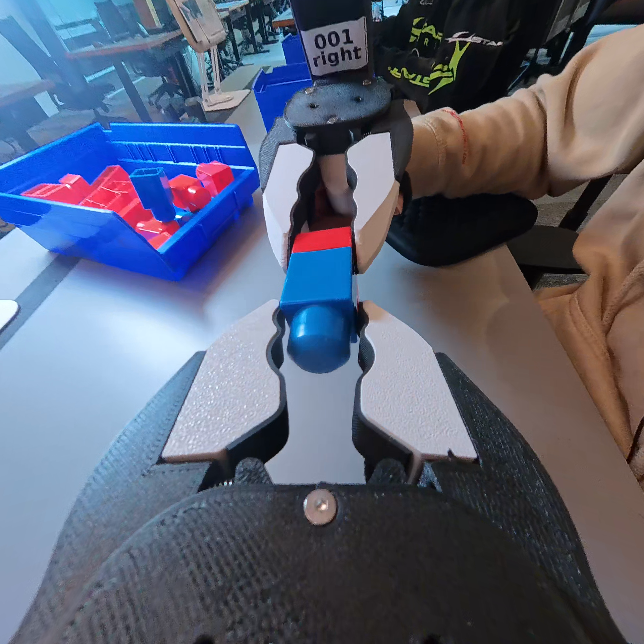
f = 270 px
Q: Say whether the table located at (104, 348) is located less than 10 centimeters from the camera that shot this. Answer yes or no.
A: No.
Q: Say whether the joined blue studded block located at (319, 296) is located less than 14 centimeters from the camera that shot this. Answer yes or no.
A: Yes.
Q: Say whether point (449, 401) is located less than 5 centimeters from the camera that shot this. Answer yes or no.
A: No.
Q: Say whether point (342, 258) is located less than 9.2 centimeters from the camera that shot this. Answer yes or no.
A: No.
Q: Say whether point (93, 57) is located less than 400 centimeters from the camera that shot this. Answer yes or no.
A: Yes.
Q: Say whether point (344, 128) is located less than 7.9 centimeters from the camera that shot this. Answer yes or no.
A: No.
